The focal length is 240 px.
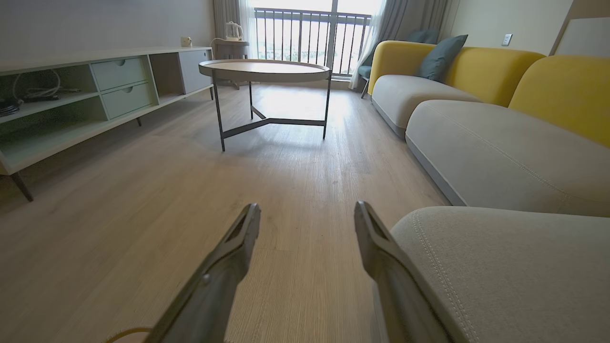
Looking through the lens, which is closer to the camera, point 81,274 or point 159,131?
point 81,274

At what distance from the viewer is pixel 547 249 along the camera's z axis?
1.069ft

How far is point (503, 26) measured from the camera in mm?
1844

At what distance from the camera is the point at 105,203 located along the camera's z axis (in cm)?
96.5

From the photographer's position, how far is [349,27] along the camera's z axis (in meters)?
3.201

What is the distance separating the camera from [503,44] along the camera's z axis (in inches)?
72.50

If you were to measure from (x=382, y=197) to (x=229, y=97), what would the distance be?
2173mm

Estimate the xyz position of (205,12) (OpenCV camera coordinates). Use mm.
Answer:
(-1196, -1891, 2778)

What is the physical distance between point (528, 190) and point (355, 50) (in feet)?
10.676

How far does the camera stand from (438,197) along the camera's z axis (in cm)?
109.7

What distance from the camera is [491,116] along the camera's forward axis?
1.038 m

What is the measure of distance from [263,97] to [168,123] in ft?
3.562

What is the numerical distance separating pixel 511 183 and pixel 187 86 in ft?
7.143

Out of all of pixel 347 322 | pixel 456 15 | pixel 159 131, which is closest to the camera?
pixel 347 322

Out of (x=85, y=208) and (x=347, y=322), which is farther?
(x=85, y=208)

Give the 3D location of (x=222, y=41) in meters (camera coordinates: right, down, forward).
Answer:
(-0.981, -1.529, 2.779)

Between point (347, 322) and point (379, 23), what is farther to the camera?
point (379, 23)

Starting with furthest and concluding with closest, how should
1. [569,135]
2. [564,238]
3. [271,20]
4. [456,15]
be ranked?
1. [271,20]
2. [456,15]
3. [569,135]
4. [564,238]

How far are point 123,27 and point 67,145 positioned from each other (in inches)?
45.47

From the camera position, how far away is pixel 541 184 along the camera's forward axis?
58.2 centimetres

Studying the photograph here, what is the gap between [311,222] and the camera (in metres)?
0.916

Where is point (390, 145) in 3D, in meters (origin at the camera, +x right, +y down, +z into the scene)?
(0.588, -0.170, 1.619)

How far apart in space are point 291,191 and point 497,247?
832 mm
